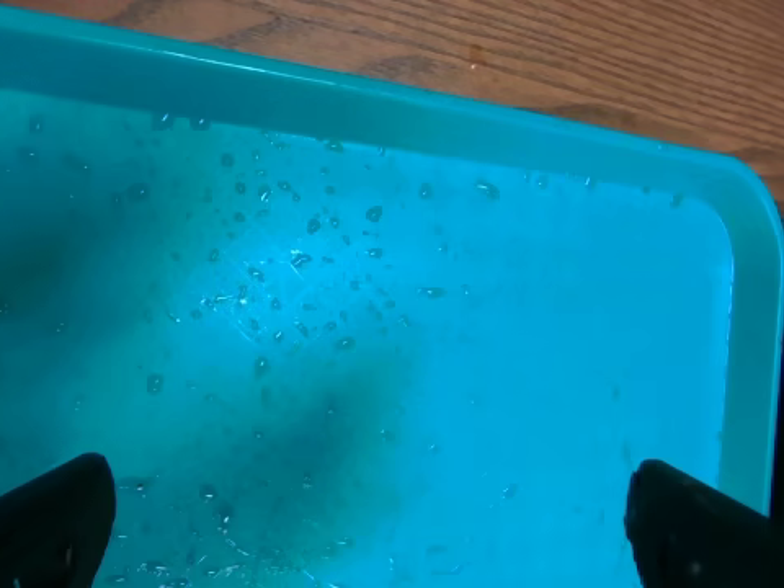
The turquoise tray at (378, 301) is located 0.09 m from the end effector's fingertips.
